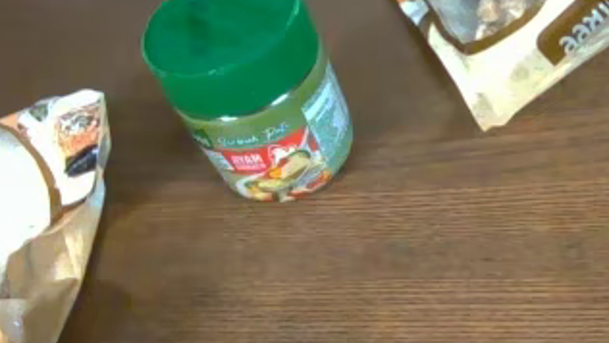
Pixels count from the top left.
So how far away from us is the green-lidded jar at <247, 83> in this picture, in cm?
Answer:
About 23.9 centimeters.
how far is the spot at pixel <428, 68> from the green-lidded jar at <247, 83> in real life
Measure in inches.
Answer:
About 4.7 inches.
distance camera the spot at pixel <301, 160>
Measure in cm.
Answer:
About 27.2 centimeters.
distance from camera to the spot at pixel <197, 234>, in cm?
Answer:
About 30.0 centimeters.
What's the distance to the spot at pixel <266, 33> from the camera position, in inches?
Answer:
About 9.4 inches.
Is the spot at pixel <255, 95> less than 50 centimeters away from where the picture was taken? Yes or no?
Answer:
Yes.
